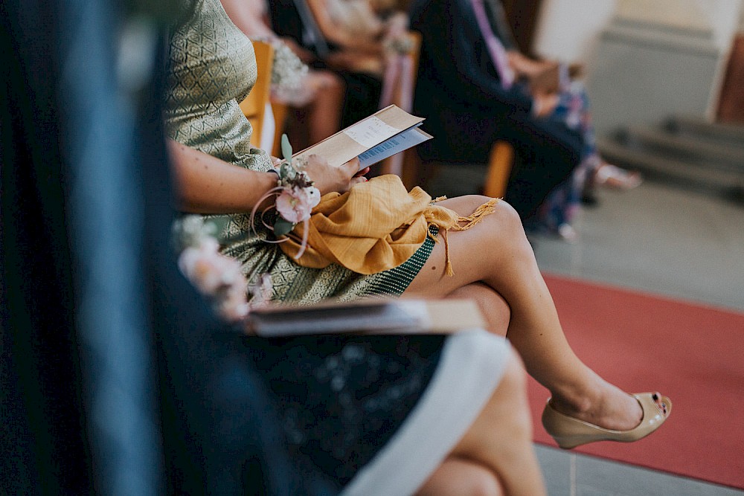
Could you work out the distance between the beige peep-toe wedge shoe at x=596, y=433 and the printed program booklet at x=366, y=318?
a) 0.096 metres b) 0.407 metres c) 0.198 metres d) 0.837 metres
d
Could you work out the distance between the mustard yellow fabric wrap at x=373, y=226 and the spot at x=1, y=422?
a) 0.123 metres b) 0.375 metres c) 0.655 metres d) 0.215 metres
c
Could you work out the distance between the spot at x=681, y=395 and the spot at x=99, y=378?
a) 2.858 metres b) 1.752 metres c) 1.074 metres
b
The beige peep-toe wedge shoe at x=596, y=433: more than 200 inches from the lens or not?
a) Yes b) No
b
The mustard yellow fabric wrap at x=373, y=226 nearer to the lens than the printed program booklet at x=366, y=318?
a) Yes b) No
b
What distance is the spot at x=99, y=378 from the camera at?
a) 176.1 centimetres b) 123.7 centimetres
b
